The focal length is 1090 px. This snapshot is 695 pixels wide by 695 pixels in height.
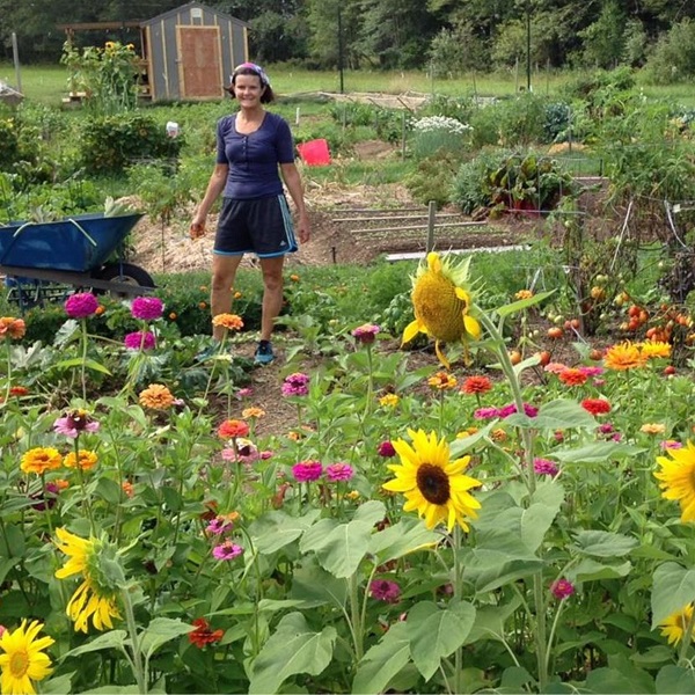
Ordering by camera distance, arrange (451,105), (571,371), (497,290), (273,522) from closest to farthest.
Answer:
1. (273,522)
2. (571,371)
3. (497,290)
4. (451,105)

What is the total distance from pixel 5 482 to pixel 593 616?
110 cm

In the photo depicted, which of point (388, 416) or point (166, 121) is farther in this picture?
point (166, 121)

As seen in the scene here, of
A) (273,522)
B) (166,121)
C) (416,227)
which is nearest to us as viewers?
(273,522)

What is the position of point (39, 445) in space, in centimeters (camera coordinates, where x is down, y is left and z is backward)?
(21, 64, -229)

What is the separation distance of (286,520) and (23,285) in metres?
5.62

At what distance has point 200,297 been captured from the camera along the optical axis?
655 centimetres

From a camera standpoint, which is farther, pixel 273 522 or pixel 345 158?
pixel 345 158

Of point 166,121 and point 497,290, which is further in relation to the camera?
point 166,121

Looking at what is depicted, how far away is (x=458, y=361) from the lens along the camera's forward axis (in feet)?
17.4

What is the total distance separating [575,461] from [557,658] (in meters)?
0.36

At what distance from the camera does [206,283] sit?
7176mm

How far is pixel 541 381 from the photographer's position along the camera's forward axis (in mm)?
4824

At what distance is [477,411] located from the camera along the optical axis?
7.89ft

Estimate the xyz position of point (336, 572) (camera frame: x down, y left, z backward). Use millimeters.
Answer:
(315, 15, -1525)

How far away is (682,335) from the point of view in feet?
16.4

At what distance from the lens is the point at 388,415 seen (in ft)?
8.61

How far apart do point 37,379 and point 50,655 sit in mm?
2831

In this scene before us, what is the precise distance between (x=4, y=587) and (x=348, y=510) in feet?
2.26

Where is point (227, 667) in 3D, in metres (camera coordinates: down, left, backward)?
(0.52, 0.19, -1.77)

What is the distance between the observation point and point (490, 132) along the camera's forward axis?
47.3ft

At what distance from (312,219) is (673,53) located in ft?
80.3

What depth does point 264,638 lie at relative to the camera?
5.53 feet
